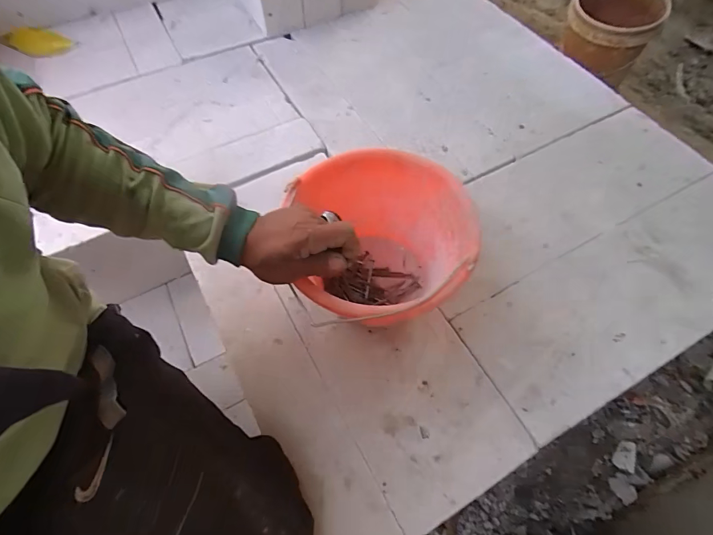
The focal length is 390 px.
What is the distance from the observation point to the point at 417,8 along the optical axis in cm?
97.5

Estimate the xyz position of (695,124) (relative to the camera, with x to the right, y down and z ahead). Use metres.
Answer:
(1.429, -0.603, 1.642)

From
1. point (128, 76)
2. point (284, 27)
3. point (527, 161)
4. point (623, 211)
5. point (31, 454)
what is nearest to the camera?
point (31, 454)

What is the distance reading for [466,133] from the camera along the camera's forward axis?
75.7cm

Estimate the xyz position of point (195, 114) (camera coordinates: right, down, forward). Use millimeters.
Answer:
(-323, -306, 781)

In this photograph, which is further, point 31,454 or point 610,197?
point 610,197

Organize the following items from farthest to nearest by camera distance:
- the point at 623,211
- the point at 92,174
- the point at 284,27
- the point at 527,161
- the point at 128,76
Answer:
1. the point at 284,27
2. the point at 128,76
3. the point at 527,161
4. the point at 623,211
5. the point at 92,174

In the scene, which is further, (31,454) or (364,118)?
(364,118)

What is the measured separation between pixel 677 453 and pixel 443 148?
97.2cm

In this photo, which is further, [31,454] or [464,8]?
[464,8]

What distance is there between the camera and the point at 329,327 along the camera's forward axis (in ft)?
1.87

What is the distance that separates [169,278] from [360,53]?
64.6cm

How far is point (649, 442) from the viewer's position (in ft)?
3.28

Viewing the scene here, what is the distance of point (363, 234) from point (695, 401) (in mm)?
1069

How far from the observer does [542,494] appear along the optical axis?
3.194ft

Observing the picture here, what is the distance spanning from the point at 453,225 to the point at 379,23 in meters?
0.67

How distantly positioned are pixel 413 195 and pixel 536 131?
0.41 metres

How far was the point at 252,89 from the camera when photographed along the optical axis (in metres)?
0.82

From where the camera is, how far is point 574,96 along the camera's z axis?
82.5cm

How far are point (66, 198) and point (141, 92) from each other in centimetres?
56.9

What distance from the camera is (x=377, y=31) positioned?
926 millimetres

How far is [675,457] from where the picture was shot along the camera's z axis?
971 millimetres

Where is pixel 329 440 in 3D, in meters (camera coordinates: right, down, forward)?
(-0.035, 0.223, 0.501)
